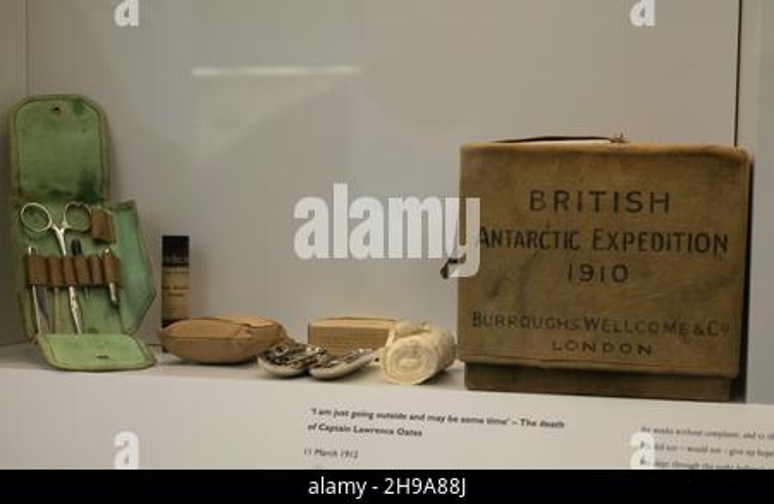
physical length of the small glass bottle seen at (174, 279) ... 8 cm
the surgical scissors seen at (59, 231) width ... 6 cm
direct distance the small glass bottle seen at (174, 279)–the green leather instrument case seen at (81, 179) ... 13 cm
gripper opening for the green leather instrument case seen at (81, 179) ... 12 cm
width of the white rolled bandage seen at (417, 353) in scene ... 6 cm
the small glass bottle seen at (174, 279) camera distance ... 117 cm
